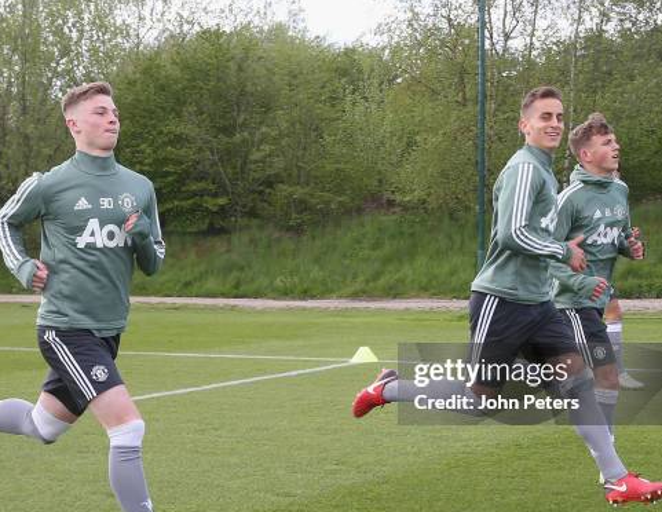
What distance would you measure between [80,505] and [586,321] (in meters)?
3.34

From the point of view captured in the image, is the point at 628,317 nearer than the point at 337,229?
Yes

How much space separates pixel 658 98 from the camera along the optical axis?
30.0 m

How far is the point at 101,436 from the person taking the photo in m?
8.44

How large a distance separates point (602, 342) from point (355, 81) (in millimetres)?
40729

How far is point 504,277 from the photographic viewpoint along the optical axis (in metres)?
6.08

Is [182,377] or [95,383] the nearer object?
[95,383]

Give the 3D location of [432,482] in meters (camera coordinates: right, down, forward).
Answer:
(0.63, 1.40, 6.73)

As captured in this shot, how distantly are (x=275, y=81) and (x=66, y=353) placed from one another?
3322 centimetres

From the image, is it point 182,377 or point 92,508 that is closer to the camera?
point 92,508

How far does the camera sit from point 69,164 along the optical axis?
525 centimetres

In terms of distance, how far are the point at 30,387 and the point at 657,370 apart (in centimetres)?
722

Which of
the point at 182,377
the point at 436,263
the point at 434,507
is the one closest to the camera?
the point at 434,507

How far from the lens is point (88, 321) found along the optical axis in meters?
5.11

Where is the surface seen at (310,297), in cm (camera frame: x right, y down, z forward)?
(-62, 126, 3263)

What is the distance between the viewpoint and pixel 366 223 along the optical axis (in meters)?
36.1

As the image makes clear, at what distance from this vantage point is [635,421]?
356 inches

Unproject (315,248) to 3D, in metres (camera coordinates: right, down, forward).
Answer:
(-0.49, -0.24, 35.41)

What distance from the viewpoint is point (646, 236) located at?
31.7m

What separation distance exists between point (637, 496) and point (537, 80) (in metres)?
29.0

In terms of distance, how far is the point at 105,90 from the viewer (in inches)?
209

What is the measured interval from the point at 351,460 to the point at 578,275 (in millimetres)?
2056

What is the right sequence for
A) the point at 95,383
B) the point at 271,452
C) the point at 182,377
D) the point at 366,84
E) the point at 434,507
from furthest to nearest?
1. the point at 366,84
2. the point at 182,377
3. the point at 271,452
4. the point at 434,507
5. the point at 95,383
